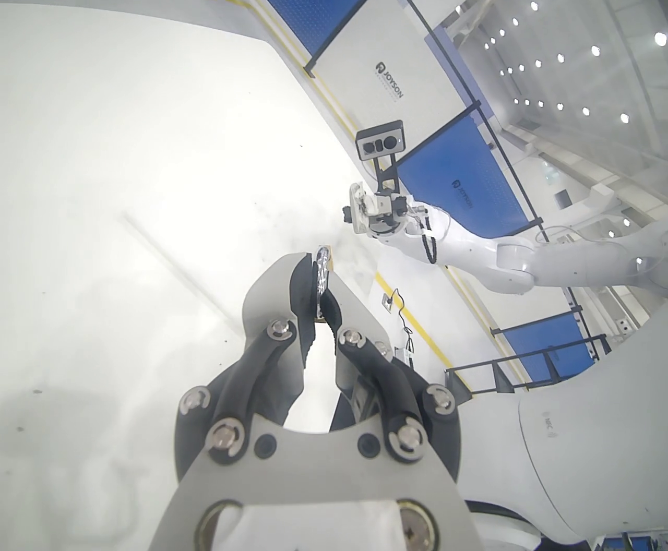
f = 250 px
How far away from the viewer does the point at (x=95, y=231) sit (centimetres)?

20.7 centimetres

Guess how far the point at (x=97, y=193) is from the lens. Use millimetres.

218 millimetres

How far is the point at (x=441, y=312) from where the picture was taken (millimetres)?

2645 millimetres

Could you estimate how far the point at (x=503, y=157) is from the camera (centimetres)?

245.0 centimetres

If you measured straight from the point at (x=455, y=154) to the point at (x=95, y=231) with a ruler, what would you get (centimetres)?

312.2 centimetres

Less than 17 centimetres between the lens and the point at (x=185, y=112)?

no

